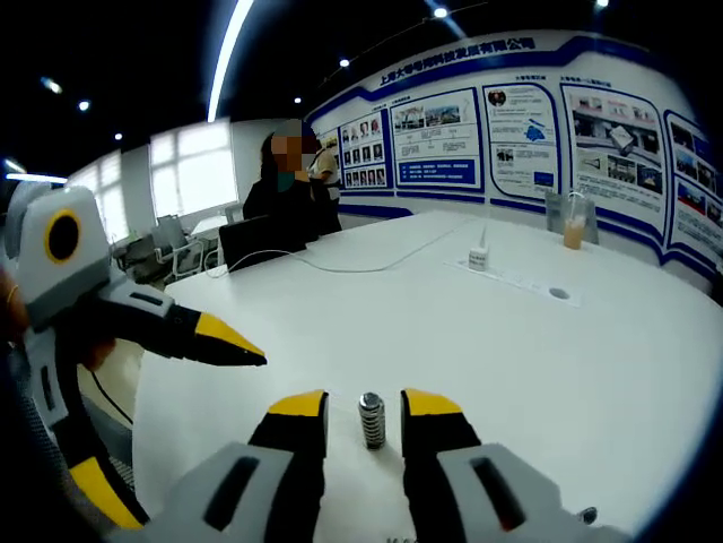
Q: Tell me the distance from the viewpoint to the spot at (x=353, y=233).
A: The spot at (x=353, y=233) sits about 770 millimeters away.
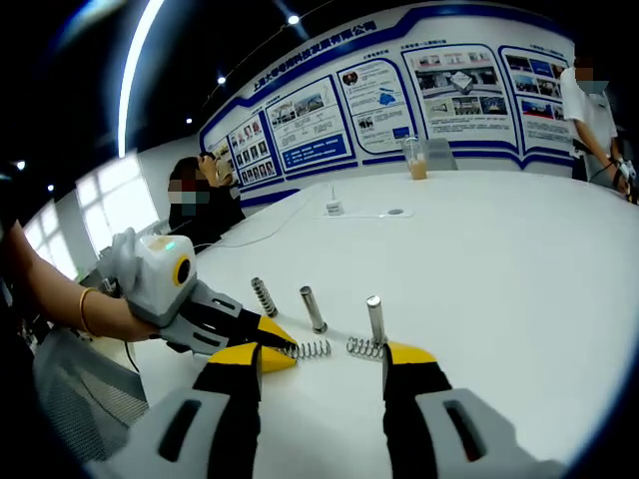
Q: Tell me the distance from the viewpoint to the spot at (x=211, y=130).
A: The spot at (x=211, y=130) sits about 3406 millimeters away.
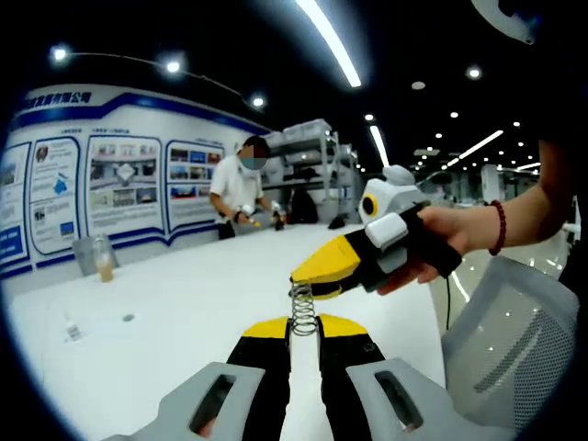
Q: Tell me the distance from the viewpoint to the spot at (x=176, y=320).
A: The spot at (x=176, y=320) sits about 329 millimeters away.
